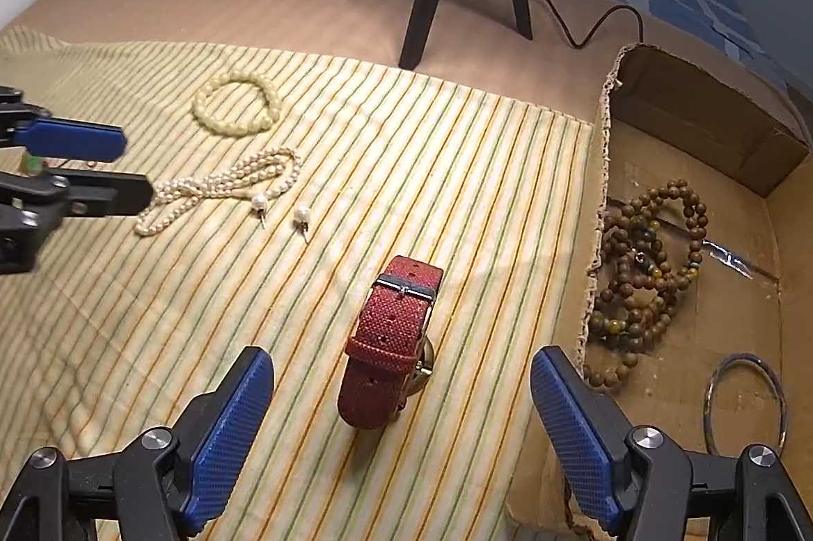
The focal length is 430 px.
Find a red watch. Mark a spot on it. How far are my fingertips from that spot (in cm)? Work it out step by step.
Where the fingertips would meet: pixel (405, 356), depth ≈ 12.9 cm
Red watch: pixel (390, 340), depth ≈ 12.2 cm
Forward = object depth − fingertip depth = 12.2 − 12.9 = -0.7 cm
Right of the fingertips ≈ -0.4 cm
Down from the fingertips ≈ -0.7 cm
Straight-line distance = √(forward² + right² + down²) = √((-0.7)² + (-0.4)² + (-0.7)²) = 1.1 cm
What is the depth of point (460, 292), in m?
0.19
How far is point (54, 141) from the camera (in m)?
0.14
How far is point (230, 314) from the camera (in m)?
0.17
